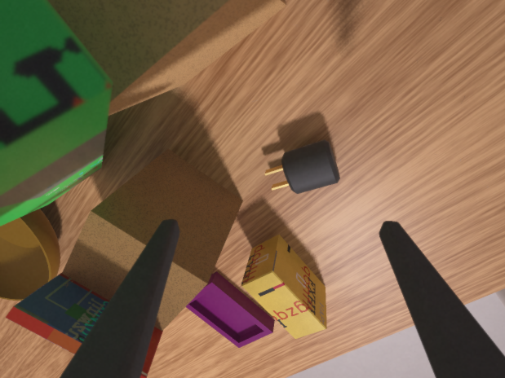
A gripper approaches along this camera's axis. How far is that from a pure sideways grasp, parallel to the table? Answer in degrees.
59°
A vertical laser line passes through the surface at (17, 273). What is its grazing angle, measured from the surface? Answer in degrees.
47°
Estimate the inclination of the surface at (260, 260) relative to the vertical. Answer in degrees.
0°
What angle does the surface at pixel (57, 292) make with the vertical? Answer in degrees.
29°
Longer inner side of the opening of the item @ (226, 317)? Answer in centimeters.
7.2 cm
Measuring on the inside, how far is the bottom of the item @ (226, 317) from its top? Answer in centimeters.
0.8 cm
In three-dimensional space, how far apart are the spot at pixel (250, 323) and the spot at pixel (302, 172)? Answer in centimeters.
19.6 cm
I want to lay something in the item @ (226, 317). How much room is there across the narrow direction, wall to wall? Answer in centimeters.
3.9 cm
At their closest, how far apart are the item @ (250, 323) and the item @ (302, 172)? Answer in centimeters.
12.0 cm
